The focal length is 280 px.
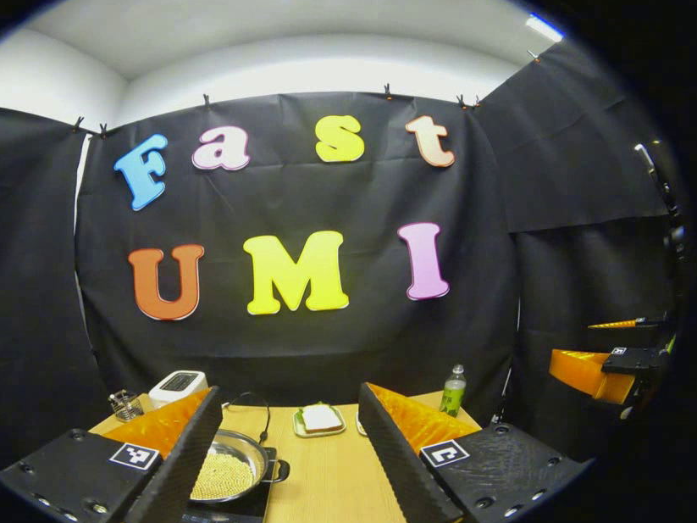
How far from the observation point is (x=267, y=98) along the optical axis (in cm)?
88.1

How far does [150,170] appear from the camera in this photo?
772 millimetres

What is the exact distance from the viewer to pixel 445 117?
979 mm

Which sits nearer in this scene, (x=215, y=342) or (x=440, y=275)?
(x=215, y=342)

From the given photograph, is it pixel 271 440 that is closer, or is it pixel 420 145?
pixel 271 440

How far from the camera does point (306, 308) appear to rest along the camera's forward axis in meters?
0.85

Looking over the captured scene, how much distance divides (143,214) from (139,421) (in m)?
0.98

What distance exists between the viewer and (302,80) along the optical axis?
0.96 meters

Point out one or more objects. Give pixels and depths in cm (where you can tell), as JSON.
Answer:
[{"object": "sandwich", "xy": [320, 420], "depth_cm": 60.9}, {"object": "bench", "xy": [339, 498]}, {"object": "pot", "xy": [230, 468], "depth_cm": 35.8}, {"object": "white toaster", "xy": [178, 383], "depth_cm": 56.4}, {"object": "green bottle", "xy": [453, 390], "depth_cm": 56.2}, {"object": "short dark handle", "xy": [281, 473], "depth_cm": 38.6}]

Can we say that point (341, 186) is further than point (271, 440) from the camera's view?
Yes

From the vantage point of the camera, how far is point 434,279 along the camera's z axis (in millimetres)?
905

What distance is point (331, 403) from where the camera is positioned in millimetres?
829

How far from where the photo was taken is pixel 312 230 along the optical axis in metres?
0.88

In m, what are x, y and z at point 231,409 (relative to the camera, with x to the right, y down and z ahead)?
(-0.346, 0.535, 0.675)

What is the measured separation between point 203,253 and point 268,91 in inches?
33.22

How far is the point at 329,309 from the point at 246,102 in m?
0.97

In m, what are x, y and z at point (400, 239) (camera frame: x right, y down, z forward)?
(0.181, -0.086, 0.925)

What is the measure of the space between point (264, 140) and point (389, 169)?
470 millimetres
